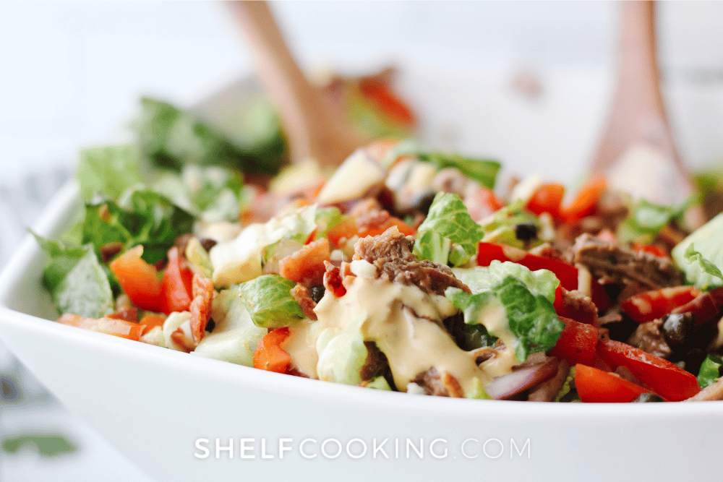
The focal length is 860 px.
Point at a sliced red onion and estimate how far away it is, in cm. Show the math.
Position in the image: (522, 379)
Edge pixels: (487, 394), (557, 365)
Size in the image = √((557 - 487)² + (394 - 365)²) = 76 px
Real size ≈ 2.3 cm
Distance from the camera = focal length × real size / size in the image = 860 × 2.3 / 76 = 26.0 cm
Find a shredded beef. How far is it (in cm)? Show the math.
Position in the image: (404, 262)
Edge pixels: (359, 241), (469, 291)
Size in the image = √((469 - 359)² + (291 - 241)²) = 121 px
Real size ≈ 3.9 cm
Distance from the camera = focal length × real size / size in the image = 860 × 3.9 / 121 = 27.7 cm
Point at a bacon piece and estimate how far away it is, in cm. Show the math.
Position in the image: (200, 306)
Edge pixels: (194, 347), (204, 276)
Size in the image = √((204 - 194)² + (347 - 276)²) = 72 px
Real size ≈ 2.5 cm
Distance from the camera = focal length × real size / size in the image = 860 × 2.5 / 72 = 29.9 cm
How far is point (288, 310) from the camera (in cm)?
28.2
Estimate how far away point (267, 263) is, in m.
0.31
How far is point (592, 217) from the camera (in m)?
0.40
